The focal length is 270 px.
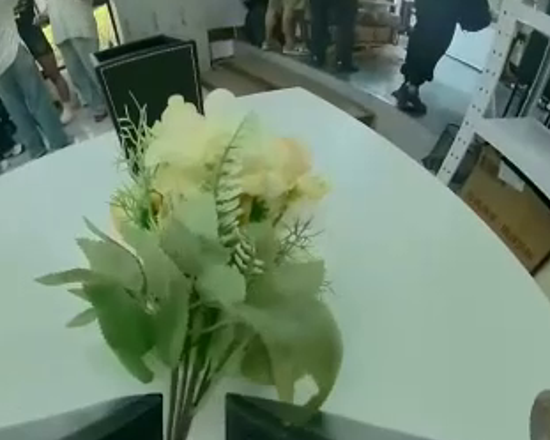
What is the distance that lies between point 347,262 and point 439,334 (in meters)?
0.081

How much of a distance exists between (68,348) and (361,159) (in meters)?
0.321

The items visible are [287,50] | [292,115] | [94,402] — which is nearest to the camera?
[94,402]

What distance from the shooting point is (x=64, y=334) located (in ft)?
0.423

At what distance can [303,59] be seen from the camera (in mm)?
2290

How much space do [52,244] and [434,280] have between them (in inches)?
12.49

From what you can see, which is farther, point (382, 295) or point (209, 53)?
point (209, 53)

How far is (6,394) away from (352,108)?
6.726 ft

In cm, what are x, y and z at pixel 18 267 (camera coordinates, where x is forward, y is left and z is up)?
(15.8, 21.6, -3.3)

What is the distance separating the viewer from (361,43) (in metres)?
2.572

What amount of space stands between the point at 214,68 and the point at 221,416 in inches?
125.17

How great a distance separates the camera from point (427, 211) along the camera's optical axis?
0.841 ft

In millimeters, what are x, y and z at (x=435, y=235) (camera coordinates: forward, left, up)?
(235, -142, -10)

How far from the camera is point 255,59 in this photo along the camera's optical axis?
2.649 m

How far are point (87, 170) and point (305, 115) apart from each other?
0.285 m

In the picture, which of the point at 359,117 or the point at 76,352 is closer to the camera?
the point at 76,352

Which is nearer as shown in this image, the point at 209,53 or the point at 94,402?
the point at 94,402

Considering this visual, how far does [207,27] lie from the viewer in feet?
8.639

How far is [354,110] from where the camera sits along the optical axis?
1.802m

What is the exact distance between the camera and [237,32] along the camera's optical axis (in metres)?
2.842

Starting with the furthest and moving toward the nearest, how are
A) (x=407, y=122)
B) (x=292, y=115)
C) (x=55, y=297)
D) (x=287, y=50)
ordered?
1. (x=287, y=50)
2. (x=407, y=122)
3. (x=292, y=115)
4. (x=55, y=297)

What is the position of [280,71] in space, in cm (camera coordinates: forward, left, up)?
(234.9, -9.7, 131.4)

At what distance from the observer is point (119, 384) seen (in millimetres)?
116
